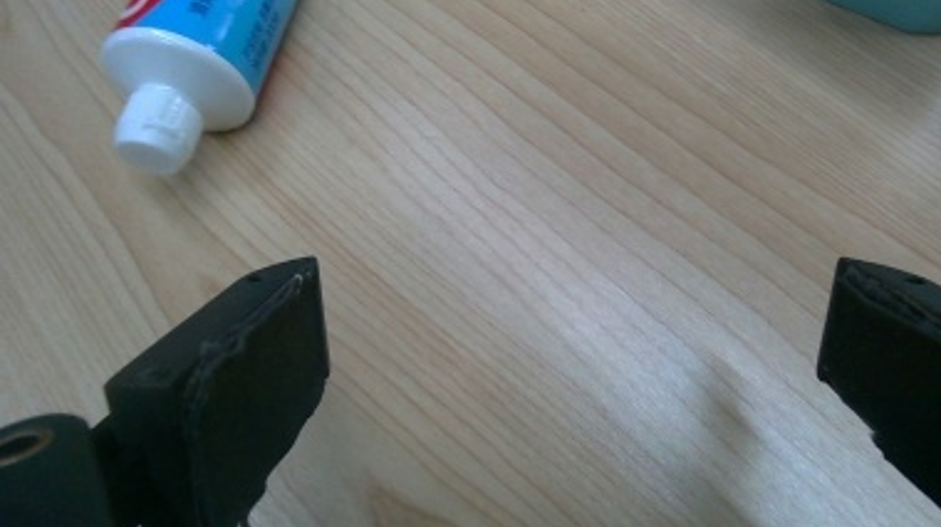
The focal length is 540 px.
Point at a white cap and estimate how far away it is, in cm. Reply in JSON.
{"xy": [159, 124], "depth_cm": 13.5}
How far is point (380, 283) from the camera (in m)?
0.142
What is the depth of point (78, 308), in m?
0.144
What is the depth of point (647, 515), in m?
0.116
